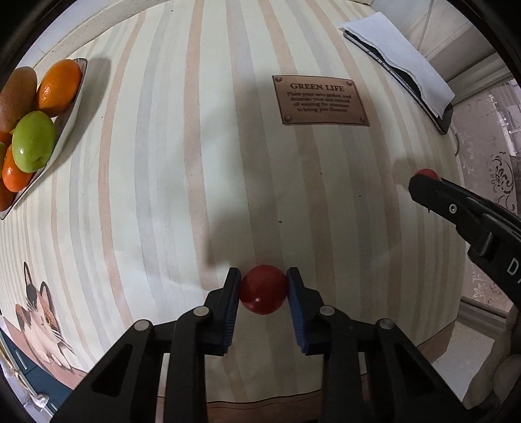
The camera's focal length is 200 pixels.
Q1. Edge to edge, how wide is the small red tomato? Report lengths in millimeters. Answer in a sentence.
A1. To fit around the small red tomato, the fingers should spread 29 mm.

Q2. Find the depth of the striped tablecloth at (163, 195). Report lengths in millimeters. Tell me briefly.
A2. The striped tablecloth is at a depth of 126 mm.

